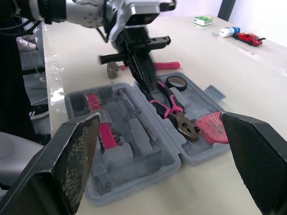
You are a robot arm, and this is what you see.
What is the Euclidean distance between the black tape roll at pixel 175,82 and the hammer at pixel 168,65, in millimeters?

84 mm.

please estimate depth for the hammer at pixel 168,65
Answer in millimeters.

426 mm.

Say whether the surface at 57,100 sits closer to the lens than the surface at 176,128 does.

Nope.

So how far is the surface at 123,49 from the surface at 66,111, in millimeters?

136 mm.

quick check: the surface at 154,171 or the black tape roll at pixel 175,82 closer to cam?

The surface at 154,171.

What is the distance between the camera and the surface at 171,95, in millimeters?

322 mm.

